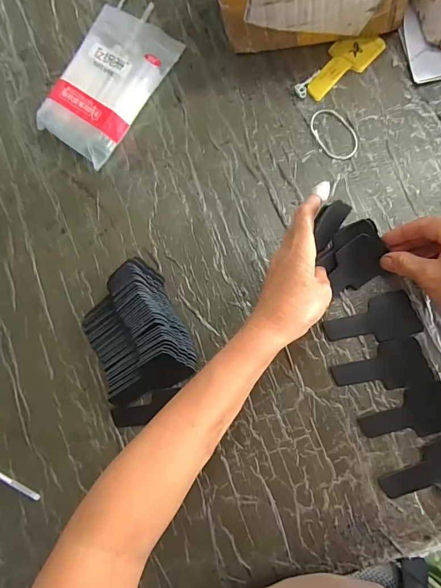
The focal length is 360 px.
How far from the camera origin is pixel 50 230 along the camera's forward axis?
0.454m

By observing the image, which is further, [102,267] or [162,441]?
[102,267]

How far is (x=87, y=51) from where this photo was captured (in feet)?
1.465

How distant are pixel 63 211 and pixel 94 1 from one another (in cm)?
27.3

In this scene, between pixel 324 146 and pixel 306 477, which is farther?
pixel 324 146

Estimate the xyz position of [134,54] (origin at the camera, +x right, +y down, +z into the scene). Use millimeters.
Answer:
(-99, -278, 445)

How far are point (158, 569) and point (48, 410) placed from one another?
20.9 centimetres

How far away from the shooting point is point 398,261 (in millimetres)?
330

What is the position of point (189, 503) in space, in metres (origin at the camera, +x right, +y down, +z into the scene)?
(-0.032, 0.222, 0.365)

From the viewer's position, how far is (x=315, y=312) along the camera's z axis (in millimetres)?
298

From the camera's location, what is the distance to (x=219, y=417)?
0.279 m

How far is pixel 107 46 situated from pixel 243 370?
1.358ft

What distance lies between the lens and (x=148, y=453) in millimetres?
256

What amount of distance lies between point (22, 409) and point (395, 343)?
0.419 metres

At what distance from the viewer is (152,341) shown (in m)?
0.364

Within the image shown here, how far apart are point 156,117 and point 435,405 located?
0.443 meters

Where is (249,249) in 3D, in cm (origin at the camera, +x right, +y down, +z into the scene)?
(3.3, -4.8, 39.9)

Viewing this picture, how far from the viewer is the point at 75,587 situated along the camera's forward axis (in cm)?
21.8

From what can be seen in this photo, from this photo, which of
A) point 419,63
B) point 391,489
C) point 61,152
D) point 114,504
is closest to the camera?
point 114,504

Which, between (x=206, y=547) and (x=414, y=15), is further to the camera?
(x=414, y=15)

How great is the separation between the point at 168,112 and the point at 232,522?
1.524 ft

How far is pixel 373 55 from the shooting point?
40.1 centimetres

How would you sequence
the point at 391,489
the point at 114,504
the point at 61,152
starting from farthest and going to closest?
the point at 61,152 → the point at 391,489 → the point at 114,504
